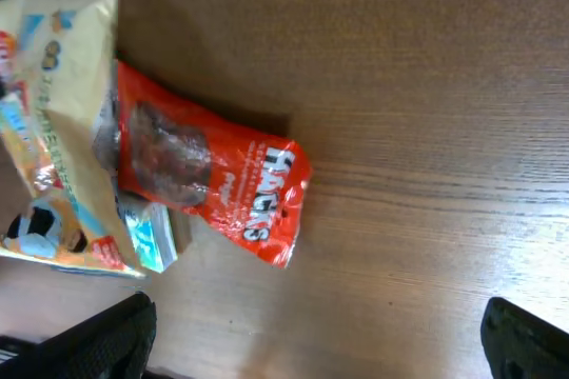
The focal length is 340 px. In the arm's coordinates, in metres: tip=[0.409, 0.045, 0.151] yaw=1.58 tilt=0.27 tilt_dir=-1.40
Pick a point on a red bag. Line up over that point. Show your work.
Red bag: at (228, 173)
Where the gripper would land: (381, 137)
Gap right in the picture: about -0.100 m
Gap up in the picture: about -0.025 m
Picture right, in the arm's axes = (cos(yaw), sin(yaw)) = (cos(1.58), sin(1.58)) = (-0.009, 1.000)
Picture up, in the arm's axes = (-sin(yaw), cos(yaw)) = (-1.000, -0.009)
Move = gap right * picture right + gap up * picture up = -0.100 * (-0.009, 1.000) + (-0.025) * (-1.000, -0.009) = (0.026, -0.100) m
Target = tip + move = (0.409, 0.045) + (0.026, -0.100) = (0.435, -0.055) m
Distance to move = sqrt(0.026^2 + (-0.100)^2) = 0.103 m
Already lined up (within 0.02 m)? 0.103 >= 0.02, so no
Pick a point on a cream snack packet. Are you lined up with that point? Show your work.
Cream snack packet: at (69, 233)
Where the gripper would land: (381, 137)
Gap right in the picture: about -0.207 m
Gap up in the picture: about -0.065 m
Picture right, in the arm's axes = (cos(yaw), sin(yaw)) = (cos(1.58), sin(1.58)) = (-0.009, 1.000)
Picture up, in the arm's axes = (-sin(yaw), cos(yaw)) = (-1.000, -0.009)
Move = gap right * picture right + gap up * picture up = -0.207 * (-0.009, 1.000) + (-0.065) * (-1.000, -0.009) = (0.067, -0.206) m
Target = tip + move = (0.409, 0.045) + (0.067, -0.206) = (0.476, -0.161) m
Distance to move = sqrt(0.067^2 + (-0.206)^2) = 0.217 m
Lined up (within 0.02 m)? 0.217 >= 0.02, so no
